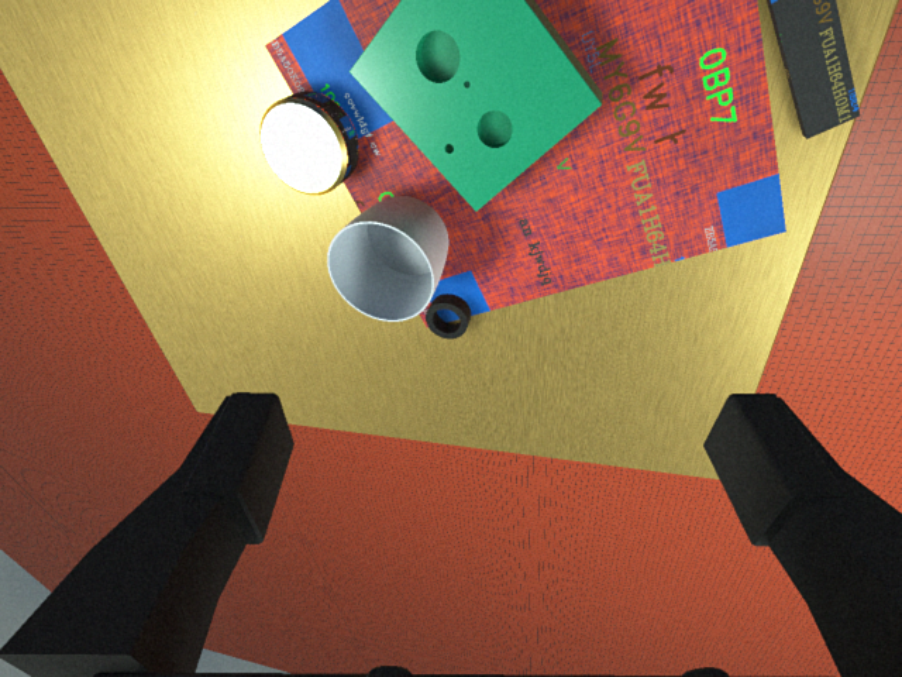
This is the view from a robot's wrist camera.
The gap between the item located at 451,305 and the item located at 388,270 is 2.6 cm.
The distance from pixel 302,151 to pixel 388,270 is 14.4 cm.
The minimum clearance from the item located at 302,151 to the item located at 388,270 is 3.2 cm.
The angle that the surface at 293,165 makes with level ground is 0 deg.
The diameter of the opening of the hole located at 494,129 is 2.8 cm.
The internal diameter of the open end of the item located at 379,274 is 9.9 cm.
